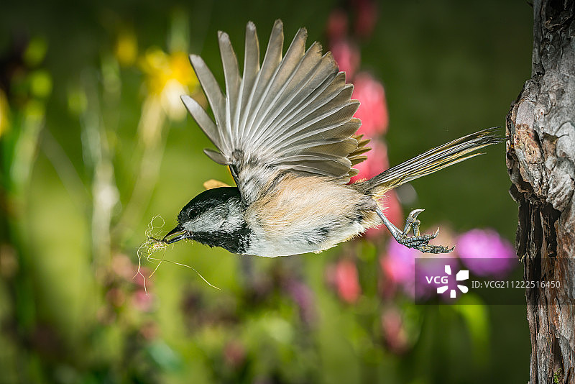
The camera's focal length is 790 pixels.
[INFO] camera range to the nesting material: 11.0 inches
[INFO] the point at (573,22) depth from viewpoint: 11.3 inches
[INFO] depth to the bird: 11.5 inches
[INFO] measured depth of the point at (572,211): 11.5 inches
